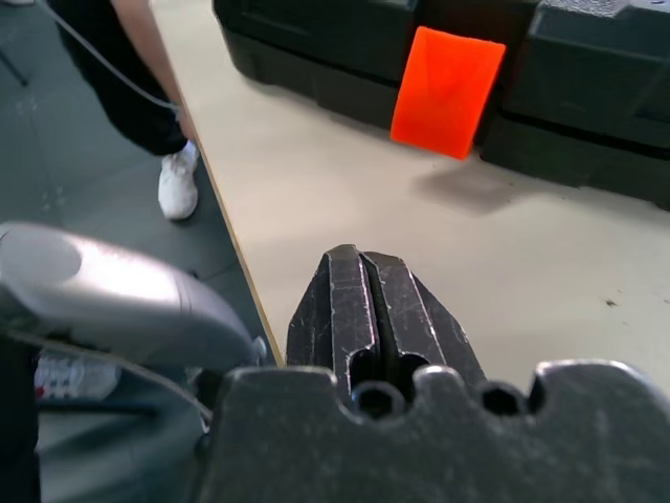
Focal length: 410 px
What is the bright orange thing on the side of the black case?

A latch

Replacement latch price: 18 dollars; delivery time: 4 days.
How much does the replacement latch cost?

The replacement latch costs 18 dollars.

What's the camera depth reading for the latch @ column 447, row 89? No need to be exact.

around 0.14 m

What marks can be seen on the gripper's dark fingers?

The fingers have pale scratches and worn edges.

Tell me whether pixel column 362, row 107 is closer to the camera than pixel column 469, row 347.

no

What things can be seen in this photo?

A gripper, a black case with an orange latch, a table, part of a person, a cable and a silver-grey rounded object

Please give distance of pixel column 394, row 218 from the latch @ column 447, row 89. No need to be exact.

around 0.06 m

